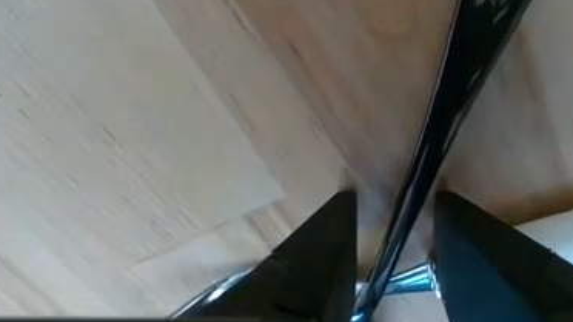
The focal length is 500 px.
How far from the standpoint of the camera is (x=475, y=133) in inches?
3.54

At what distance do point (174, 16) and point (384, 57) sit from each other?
1.38 inches

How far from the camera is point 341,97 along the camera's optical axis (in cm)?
8.8

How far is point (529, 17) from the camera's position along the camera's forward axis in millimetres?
77

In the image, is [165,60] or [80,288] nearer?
[165,60]

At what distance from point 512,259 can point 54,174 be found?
0.083m

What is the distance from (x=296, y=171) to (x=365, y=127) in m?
0.016

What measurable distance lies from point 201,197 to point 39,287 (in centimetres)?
4.4

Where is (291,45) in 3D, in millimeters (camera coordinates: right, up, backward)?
(1, 19, -83)

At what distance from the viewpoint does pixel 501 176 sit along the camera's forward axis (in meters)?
0.095

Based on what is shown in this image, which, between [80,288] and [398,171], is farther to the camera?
[80,288]

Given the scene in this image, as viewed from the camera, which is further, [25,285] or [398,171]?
[25,285]

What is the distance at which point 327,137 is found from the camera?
9.2cm

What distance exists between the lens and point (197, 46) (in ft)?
0.278

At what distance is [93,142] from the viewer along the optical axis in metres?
0.096

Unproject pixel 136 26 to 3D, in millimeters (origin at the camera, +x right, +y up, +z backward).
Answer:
(-24, 22, -84)

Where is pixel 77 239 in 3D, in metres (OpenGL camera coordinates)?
(-0.042, -0.016, -0.109)

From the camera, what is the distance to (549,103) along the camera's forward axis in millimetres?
86

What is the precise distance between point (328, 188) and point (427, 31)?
3.6 cm

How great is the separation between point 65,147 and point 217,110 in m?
0.029

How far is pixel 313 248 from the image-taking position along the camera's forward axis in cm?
7.7
